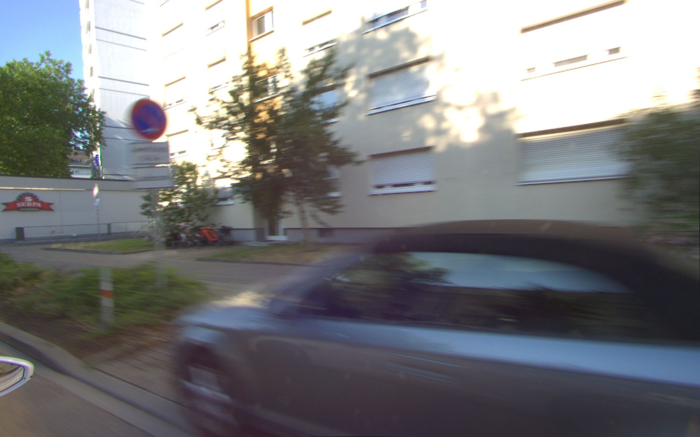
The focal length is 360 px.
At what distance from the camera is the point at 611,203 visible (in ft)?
29.0

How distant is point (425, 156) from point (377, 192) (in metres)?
2.17

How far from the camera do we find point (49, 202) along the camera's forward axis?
25.4 meters

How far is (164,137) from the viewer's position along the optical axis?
208 inches

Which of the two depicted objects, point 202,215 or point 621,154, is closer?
point 621,154

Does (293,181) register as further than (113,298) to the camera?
Yes

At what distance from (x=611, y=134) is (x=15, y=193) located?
1289 inches

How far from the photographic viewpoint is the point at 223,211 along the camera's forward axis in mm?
17968

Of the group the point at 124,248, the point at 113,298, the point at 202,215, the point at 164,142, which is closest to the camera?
the point at 113,298

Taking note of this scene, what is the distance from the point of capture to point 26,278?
8015 millimetres

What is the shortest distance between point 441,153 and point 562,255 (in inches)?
404

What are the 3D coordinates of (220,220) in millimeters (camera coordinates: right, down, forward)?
(-6579, -244, 18157)

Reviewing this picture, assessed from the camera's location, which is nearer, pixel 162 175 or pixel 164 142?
pixel 162 175

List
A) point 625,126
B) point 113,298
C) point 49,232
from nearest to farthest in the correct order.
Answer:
point 113,298 < point 625,126 < point 49,232

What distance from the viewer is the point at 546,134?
9751mm

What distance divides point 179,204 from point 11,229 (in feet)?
49.8

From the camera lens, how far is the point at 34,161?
30.9 metres

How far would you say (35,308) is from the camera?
5.75 m

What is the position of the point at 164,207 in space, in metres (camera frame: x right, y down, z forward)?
(-8.85, -0.83, 17.07)

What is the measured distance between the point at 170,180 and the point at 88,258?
11005 millimetres

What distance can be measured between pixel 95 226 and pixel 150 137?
28.3 metres

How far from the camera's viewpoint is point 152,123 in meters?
5.17

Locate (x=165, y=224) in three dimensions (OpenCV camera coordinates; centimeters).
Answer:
(-840, -1, 1622)
